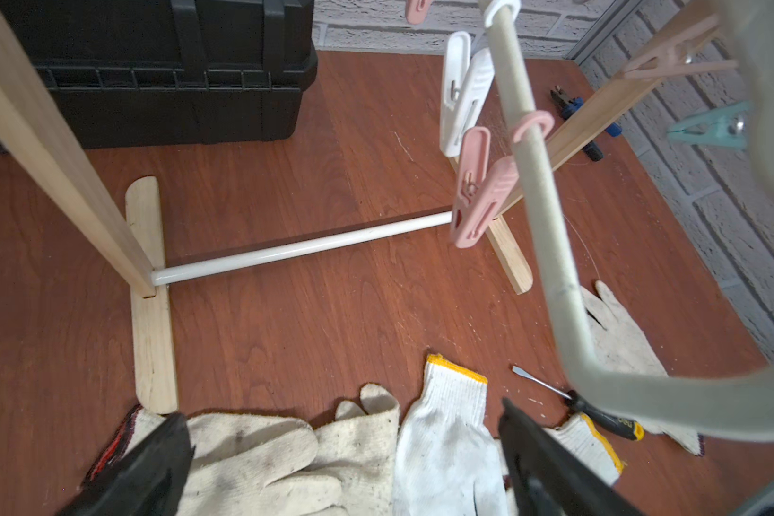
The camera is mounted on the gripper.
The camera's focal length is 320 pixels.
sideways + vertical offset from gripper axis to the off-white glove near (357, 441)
right: 8 mm, down: 199 mm

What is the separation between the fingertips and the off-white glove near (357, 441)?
233 mm

